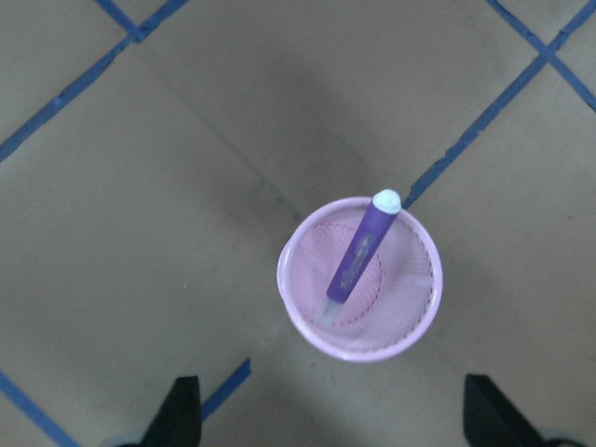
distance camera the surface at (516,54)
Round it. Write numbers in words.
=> Thirty-seven centimetres.
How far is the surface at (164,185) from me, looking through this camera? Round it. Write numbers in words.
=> Thirty-two centimetres.
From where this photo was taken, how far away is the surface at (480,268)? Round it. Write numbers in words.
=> Thirty-five centimetres.
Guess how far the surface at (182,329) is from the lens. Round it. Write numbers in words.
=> Thirty-two centimetres.
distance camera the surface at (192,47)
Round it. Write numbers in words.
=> Thirty-four centimetres.
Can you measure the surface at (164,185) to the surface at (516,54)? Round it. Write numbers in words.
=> Thirty-one centimetres.
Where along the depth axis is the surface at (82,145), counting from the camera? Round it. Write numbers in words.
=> Thirty-two centimetres.
